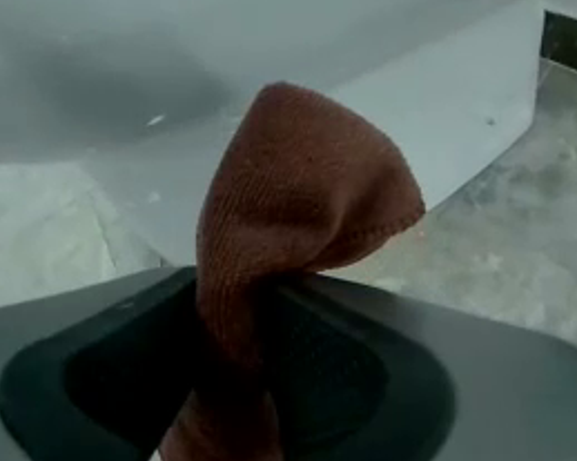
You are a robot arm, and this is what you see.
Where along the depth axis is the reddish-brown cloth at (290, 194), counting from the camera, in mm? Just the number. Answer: 98
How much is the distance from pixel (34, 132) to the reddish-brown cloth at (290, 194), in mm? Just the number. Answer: 129
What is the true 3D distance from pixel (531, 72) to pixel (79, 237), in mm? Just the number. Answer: 717
